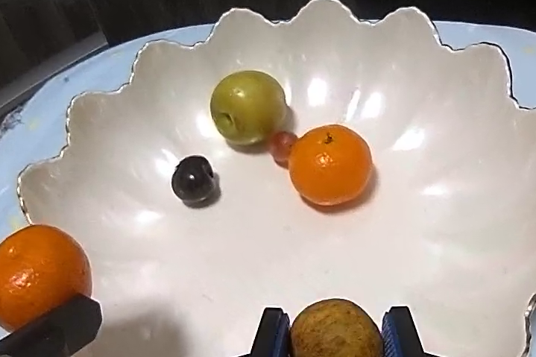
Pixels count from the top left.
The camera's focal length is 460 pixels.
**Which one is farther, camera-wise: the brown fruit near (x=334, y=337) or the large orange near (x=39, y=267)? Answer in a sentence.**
The large orange is farther.

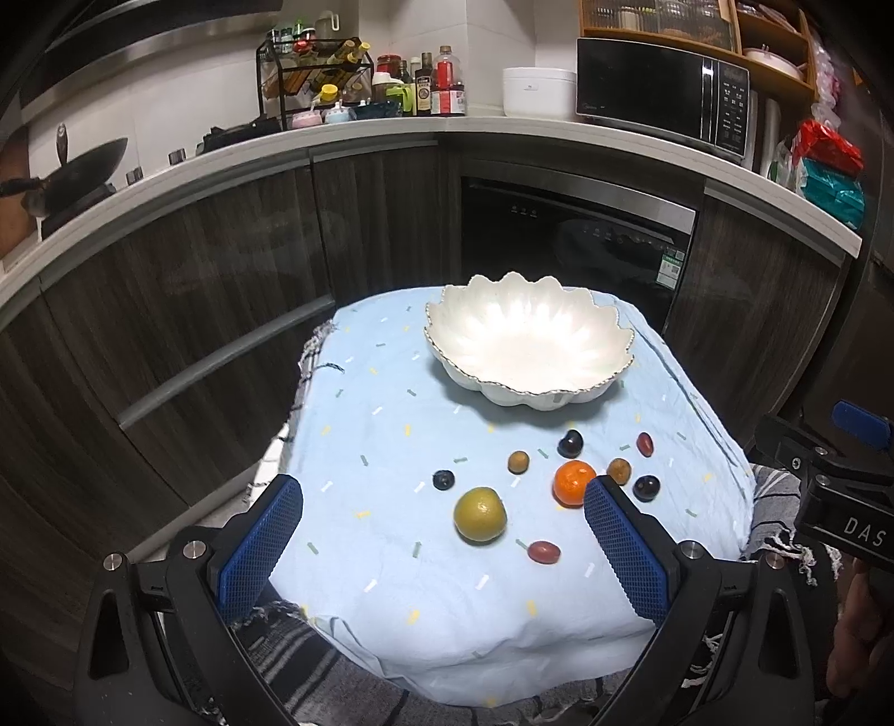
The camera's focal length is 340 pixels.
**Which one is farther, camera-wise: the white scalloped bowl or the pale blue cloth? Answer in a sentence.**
The white scalloped bowl is farther.

